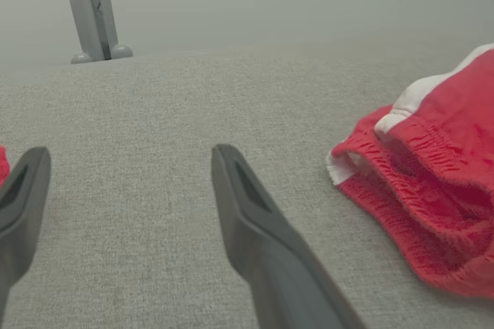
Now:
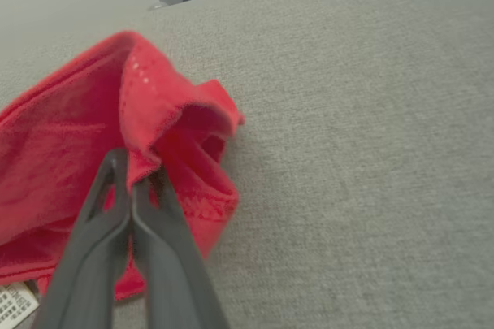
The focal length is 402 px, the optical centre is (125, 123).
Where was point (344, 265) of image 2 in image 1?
[159, 252]
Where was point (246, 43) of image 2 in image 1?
[132, 103]
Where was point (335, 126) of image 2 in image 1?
[175, 167]
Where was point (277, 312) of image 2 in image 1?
[114, 280]
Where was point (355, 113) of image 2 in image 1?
[188, 160]
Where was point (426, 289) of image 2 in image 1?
[201, 266]
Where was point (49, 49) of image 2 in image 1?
out of view
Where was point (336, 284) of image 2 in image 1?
[152, 263]
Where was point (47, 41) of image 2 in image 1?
out of view
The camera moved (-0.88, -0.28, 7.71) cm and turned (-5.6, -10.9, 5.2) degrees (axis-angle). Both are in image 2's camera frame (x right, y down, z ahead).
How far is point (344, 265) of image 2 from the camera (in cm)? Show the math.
Match in image 1: (159, 252)
Lens distortion: small
Without the rotation = (159, 252) rotated by (5.6, 10.9, -5.2) degrees = (246, 207)
Disparity in x = 246 - 344 = -98 px
Pixels from centre = 246 - 125 = 121 px
Depth = (focal length * move right - pixels from centre * move ahead) / disparity = (402 * (-0.88) - 121 * 7.71) / (-98) = (-353.76 - 932.91) / (-98) = -1286.67 / (-98) = 13.1 cm
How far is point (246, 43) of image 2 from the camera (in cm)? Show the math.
Match in image 1: (132, 103)
Lens distortion: small
Without the rotation = (132, 103) rotated by (5.6, 10.9, -5.2) degrees = (206, 58)
Disparity in x = 206 - 246 = -40 px
Pixels from centre = 206 - 125 = 81 px
Depth = (focal length * move right - pixels from centre * move ahead) / disparity = (402 * (-0.88) - 81 * 7.71) / (-40) = (-353.76 - 624.51) / (-40) = -978.27 / (-40) = 24.5 cm
